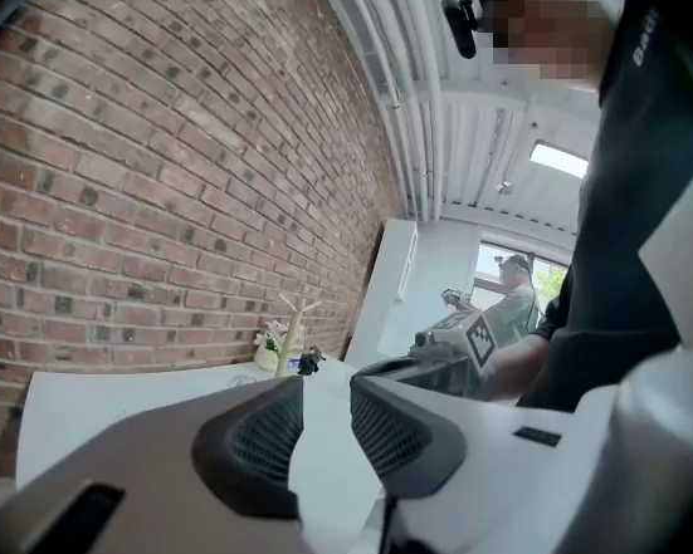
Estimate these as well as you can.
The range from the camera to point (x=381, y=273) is one hundred sixty-five centimetres.
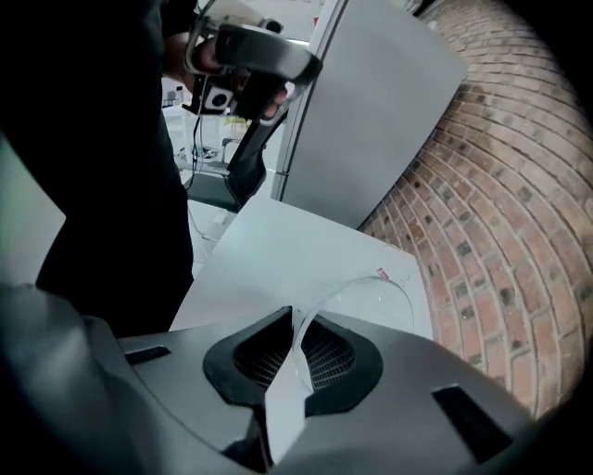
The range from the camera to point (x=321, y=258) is thirty-two centimetres.
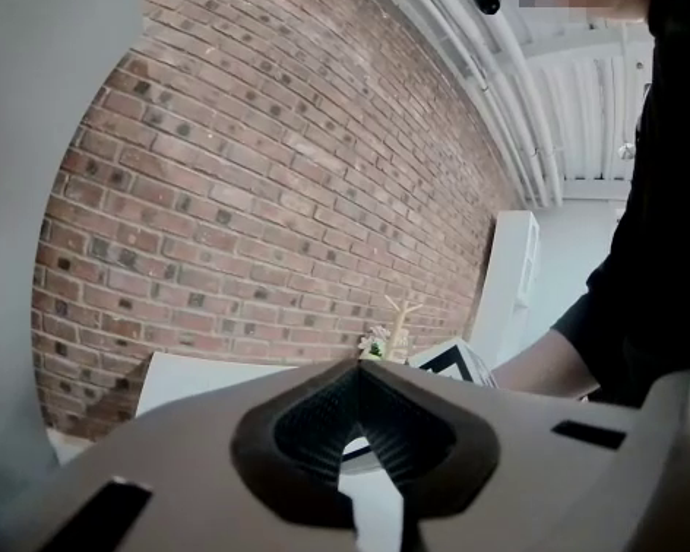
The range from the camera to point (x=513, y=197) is one hundred ninety-two centimetres.
